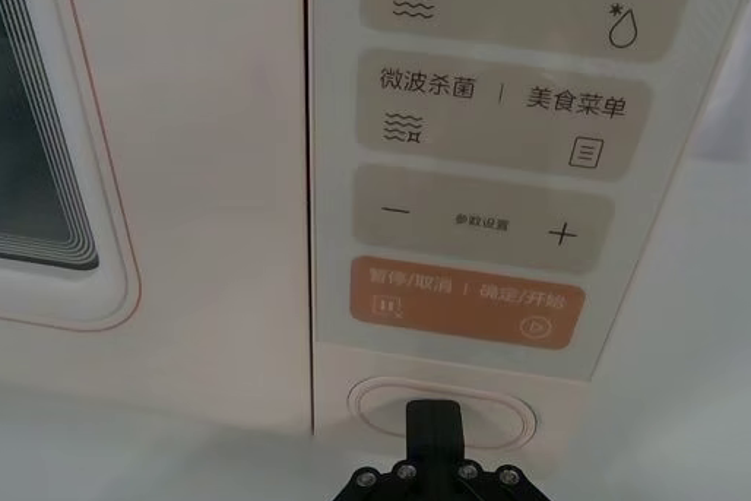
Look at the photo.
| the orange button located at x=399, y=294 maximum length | 5.9 cm |
